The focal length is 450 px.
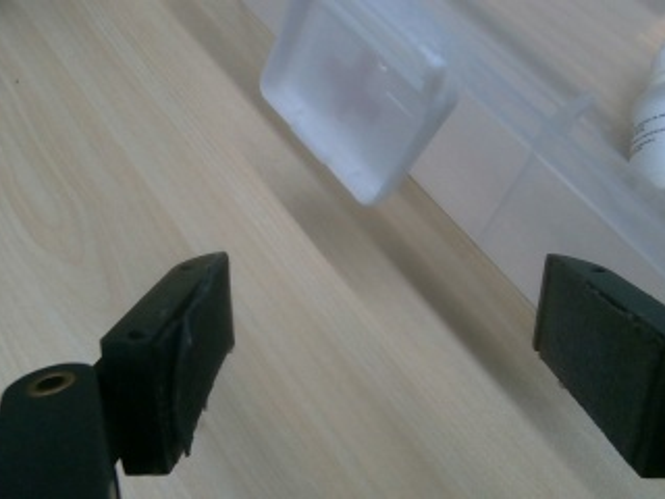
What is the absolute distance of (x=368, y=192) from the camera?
0.504 feet

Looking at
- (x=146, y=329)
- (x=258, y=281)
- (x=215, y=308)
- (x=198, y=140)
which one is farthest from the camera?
(x=198, y=140)

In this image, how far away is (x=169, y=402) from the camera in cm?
7.0

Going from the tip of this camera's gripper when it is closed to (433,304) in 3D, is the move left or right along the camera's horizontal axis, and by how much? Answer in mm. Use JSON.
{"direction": "right", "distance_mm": 33}

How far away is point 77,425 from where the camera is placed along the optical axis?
0.057 meters

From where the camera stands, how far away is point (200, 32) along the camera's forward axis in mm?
252

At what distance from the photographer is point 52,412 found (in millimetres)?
59

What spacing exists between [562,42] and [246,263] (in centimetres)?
19.6

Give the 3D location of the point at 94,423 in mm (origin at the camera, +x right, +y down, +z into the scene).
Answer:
(-30, 22, 57)

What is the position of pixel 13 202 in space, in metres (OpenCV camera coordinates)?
(-0.162, -0.024, 0.231)

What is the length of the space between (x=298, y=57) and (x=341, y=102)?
0.025 meters

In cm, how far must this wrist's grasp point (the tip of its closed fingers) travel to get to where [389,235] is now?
9.8

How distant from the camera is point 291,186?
0.721 feet

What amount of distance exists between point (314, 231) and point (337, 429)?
0.087 meters

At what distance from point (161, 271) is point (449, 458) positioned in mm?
150

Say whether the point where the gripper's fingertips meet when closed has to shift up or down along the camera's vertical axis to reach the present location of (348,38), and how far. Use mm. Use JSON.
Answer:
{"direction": "up", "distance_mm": 72}

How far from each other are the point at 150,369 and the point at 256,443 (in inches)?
5.36

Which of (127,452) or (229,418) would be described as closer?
(127,452)

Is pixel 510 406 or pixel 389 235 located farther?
pixel 389 235

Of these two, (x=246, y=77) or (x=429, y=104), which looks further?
(x=246, y=77)

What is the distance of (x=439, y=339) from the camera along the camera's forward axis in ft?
0.632

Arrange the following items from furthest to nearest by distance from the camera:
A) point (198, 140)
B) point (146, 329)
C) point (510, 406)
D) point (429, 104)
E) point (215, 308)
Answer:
point (198, 140) → point (510, 406) → point (429, 104) → point (215, 308) → point (146, 329)

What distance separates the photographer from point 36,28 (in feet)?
0.864

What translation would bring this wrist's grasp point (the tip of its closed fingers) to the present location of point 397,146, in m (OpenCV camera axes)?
(0.009, -0.039, 0.029)

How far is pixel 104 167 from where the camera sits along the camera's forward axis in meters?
0.232

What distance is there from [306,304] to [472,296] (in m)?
0.073

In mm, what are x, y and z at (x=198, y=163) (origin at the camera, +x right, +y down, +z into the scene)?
(-67, -43, 228)
